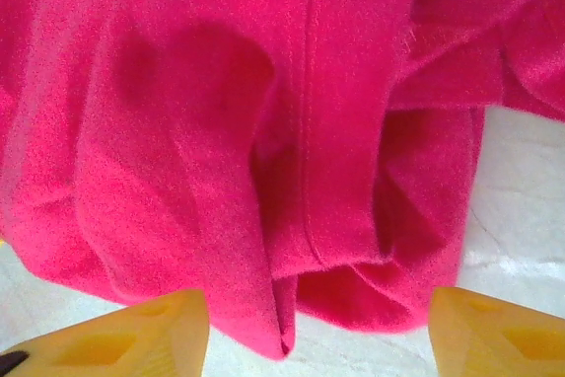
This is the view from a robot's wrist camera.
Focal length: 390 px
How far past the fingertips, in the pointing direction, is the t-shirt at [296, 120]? Roughly 43 millimeters ahead of the tips.
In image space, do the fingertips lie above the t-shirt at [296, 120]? No.
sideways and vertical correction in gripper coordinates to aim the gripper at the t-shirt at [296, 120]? Move 6 millimeters left and 32 millimeters up.
